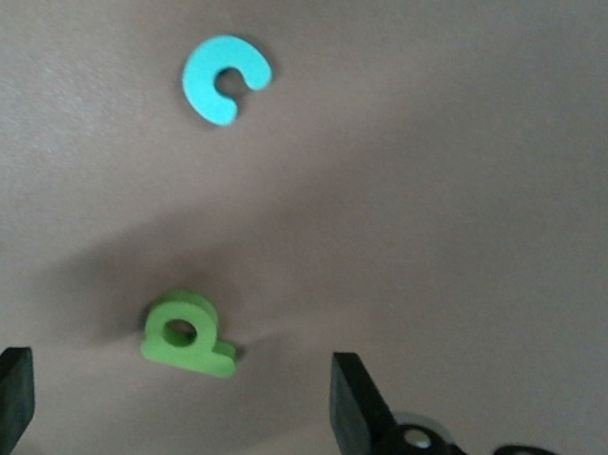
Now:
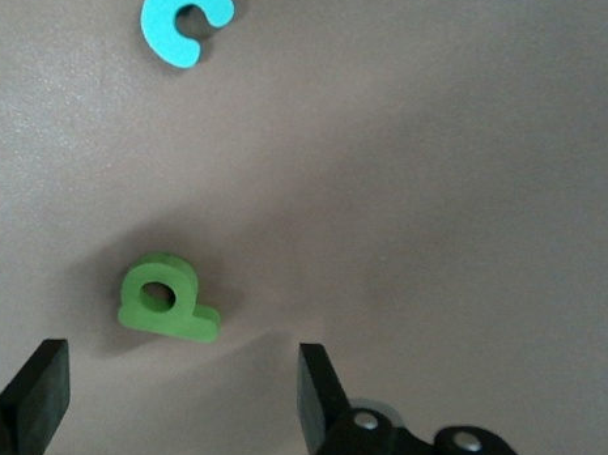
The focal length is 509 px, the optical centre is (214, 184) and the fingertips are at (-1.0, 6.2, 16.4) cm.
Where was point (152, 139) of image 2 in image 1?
[183, 185]
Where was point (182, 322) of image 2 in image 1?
[201, 357]
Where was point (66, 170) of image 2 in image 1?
[98, 210]
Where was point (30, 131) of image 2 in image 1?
[67, 171]
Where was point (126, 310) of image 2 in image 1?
[149, 344]
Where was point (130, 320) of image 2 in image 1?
[152, 354]
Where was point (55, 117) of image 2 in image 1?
[92, 160]
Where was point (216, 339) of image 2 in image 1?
[233, 373]
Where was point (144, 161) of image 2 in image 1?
[174, 205]
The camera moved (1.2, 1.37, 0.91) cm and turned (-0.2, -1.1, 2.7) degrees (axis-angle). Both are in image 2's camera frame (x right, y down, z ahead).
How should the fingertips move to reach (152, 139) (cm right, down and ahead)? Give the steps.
In image 1: (183, 185)
Lens distortion: small
Corrected for the turn = (183, 185) rotated by (0.2, 1.1, -2.7) degrees = (193, 184)
Disparity in y = 184 - 139 = 45 px
Pixels from centre = 184 - 184 = 0 px
Depth = (focal length · move down - pixels from centre · move ahead) / disparity = (509 · 1.37 - 0 · 0.91) / 45 = (697.33 - 0) / 45 = 697.33 / 45 = 15.5 cm
Right of the camera = (x - centre x) · depth / focal length = (152 - 214) · 15.5 / 509 = -1.9 cm
Down from the camera = (y - centre y) · depth / focal length = (139 - 184) · 15.5 / 509 = -1.4 cm
From the fingertips = (right, down, depth) - fingertips = (-1.9, -1.4, 15.5) - (-1.0, 6.2, 16.4) = (-0.9, -7.6, -0.9) cm
Is that point where the fingertips would close? no
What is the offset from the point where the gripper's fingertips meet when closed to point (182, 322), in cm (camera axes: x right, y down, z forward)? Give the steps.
In image 1: (201, 357)
Lens distortion: small
Corrected for the turn = (201, 357) rotated by (0.2, 1.1, -2.7) degrees = (219, 355)
Disparity in x = 219 - 182 = 37 px
Pixels from centre = 219 - 214 = 5 px
Depth = (focal length · move right - pixels from centre · move ahead) / disparity = (509 · 1.2 - 5 · 0.91) / 37 = (610.8 - 4.55) / 37 = 606.25 / 37 = 16.4 cm
Right of the camera = (x - centre x) · depth / focal length = (182 - 214) · 16.4 / 509 = -1.0 cm
Down from the camera = (y - centre y) · depth / focal length = (322 - 184) · 16.4 / 509 = 4.4 cm
From the fingertips = (right, down, depth) - fingertips = (-1.0, 4.4, 16.4) - (-1.0, 6.2, 16.4) = (0.0, -1.8, 0.0) cm
Is that point where the fingertips would close? maybe
